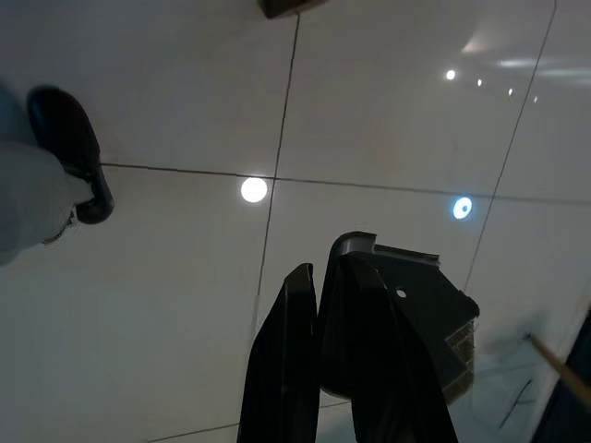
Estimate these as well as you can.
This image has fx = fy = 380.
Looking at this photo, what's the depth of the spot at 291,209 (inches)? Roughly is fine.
approx. 28 inches
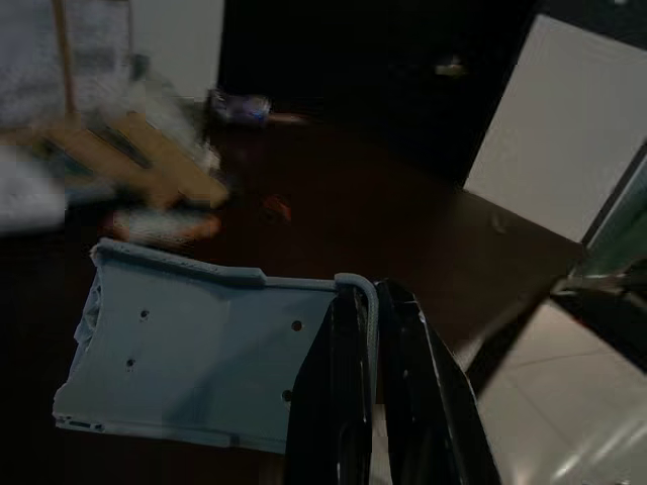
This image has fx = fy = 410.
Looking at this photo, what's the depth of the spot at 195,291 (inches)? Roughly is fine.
approx. 5 inches
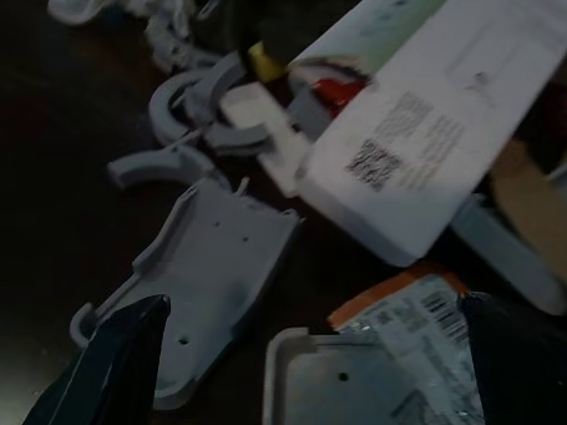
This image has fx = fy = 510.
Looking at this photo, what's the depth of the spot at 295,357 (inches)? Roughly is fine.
approx. 6 inches
